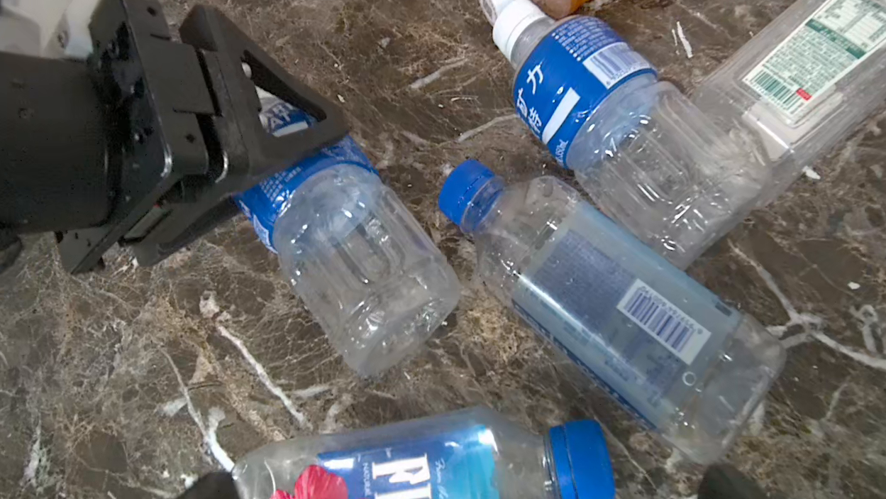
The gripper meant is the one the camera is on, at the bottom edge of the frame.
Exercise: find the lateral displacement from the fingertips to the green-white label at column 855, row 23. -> 17.3 centimetres to the right, approximately.
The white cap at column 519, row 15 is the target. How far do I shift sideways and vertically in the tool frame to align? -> It's 3.2 centimetres to the right and 6.4 centimetres up in the gripper's frame.
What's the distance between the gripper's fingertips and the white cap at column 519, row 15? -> 23.5 centimetres from the fingertips.
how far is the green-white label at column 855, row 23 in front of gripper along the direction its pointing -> Something like 16.2 centimetres.
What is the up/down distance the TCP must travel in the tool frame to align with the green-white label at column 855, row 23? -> Just 6.6 centimetres up.
